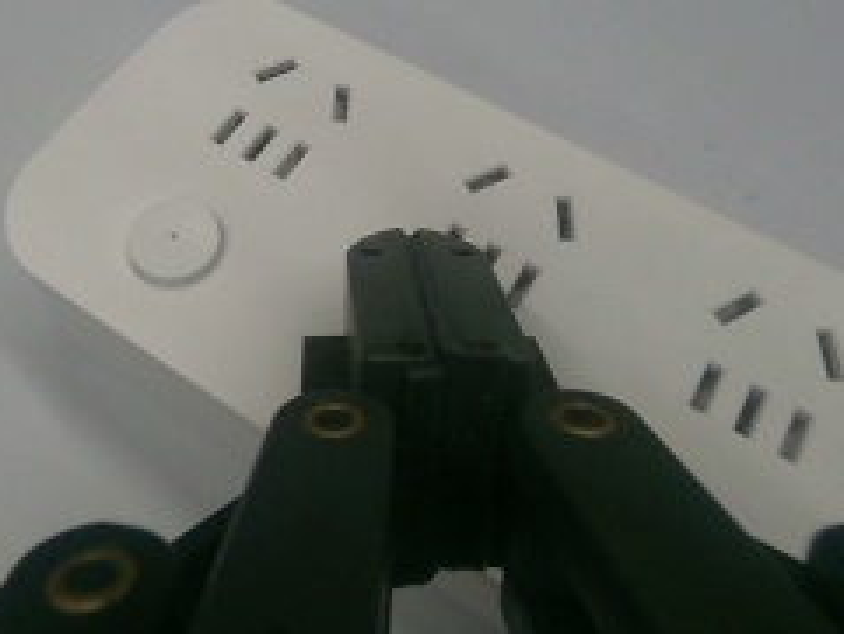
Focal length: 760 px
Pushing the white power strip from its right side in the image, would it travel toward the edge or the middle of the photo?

the edge

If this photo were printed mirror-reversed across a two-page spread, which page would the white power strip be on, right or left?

right

